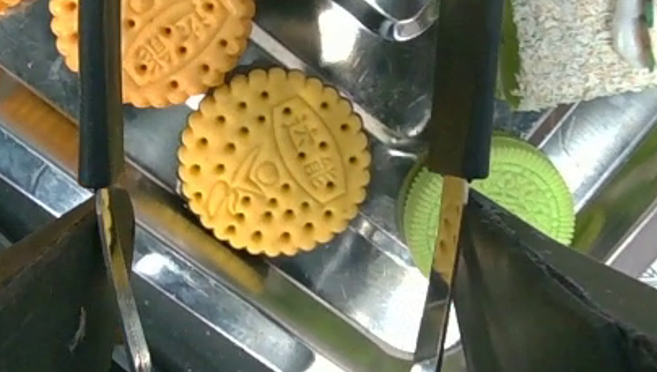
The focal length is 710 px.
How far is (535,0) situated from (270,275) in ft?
0.320

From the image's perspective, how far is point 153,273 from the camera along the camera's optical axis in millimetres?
180

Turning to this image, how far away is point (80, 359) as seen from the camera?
11.5 cm

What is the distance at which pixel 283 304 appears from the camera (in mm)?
190

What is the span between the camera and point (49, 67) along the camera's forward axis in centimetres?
17.3

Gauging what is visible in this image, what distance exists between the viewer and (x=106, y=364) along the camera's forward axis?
131 millimetres

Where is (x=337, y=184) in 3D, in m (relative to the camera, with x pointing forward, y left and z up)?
(0.179, -0.002, 0.001)

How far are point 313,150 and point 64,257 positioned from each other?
81 mm

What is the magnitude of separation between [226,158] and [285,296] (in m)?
0.042

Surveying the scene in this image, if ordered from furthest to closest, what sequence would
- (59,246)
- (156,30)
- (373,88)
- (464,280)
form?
(373,88)
(156,30)
(464,280)
(59,246)

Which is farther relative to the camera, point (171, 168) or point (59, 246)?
point (171, 168)

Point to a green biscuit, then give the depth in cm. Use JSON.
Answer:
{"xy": [527, 189], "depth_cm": 17.9}

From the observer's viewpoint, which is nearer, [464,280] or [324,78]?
[464,280]

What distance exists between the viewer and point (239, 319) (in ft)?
0.608

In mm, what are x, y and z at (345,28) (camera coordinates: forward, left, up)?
(176, -4, 40)

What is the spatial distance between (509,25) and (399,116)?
0.043 metres

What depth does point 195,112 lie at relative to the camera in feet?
0.569

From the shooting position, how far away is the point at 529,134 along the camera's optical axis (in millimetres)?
187

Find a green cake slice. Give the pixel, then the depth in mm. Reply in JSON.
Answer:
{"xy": [652, 20], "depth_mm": 142}
